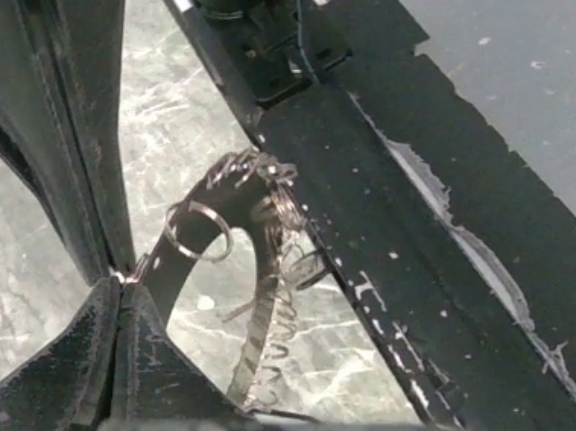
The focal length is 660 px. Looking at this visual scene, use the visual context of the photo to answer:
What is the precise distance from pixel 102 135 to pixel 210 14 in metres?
0.348

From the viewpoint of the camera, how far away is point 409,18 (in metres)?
0.442

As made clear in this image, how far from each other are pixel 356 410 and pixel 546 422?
8.6 centimetres

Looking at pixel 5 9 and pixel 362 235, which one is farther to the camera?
pixel 362 235

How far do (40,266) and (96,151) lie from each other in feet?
1.042

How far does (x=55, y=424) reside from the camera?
69 millimetres

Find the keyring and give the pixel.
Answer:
(201, 228)

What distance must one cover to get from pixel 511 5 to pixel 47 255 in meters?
0.334

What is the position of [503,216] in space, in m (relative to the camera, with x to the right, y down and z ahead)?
(0.111, 0.000, 0.376)

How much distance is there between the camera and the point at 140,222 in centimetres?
42.4

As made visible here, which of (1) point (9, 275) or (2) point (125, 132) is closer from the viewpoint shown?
(1) point (9, 275)

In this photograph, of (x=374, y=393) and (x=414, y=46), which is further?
(x=414, y=46)

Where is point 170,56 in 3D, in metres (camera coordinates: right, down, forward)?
(-0.087, -0.117, 0.478)

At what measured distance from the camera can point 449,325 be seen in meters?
0.361

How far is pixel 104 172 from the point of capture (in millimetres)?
143

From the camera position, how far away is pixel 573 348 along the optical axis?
34.3cm

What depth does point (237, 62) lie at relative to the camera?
451mm

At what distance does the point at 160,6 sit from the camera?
0.503m
